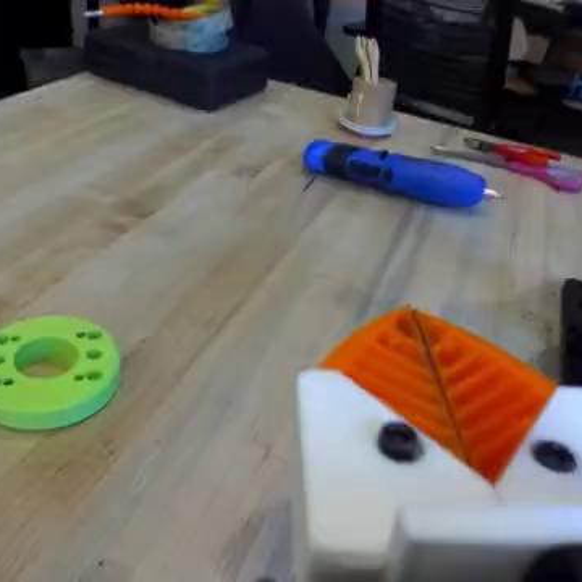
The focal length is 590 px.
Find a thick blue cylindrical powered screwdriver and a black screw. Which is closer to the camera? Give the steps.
Thick blue cylindrical powered screwdriver: at (427, 180), depth ≈ 64.2 cm
Black screw: at (398, 437), depth ≈ 11.3 cm
Depths: 11.3 < 64.2
Closer: black screw
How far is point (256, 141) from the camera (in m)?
0.754
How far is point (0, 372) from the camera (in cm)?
35.3
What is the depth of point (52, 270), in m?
0.476
